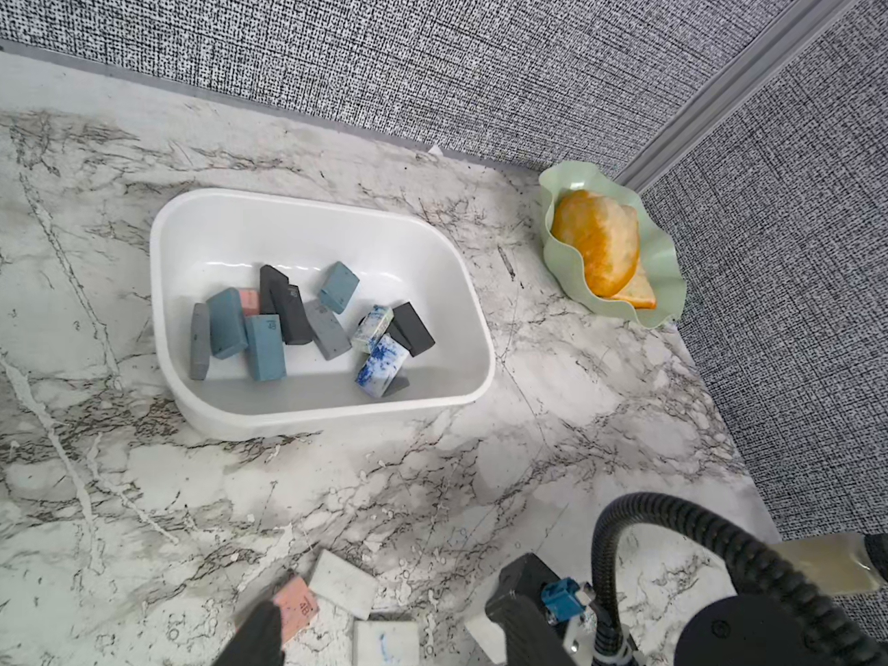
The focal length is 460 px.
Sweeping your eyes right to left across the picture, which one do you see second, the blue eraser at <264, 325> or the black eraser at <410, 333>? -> the blue eraser
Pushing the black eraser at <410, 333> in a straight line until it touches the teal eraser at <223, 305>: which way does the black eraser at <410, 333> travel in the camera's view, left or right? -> left
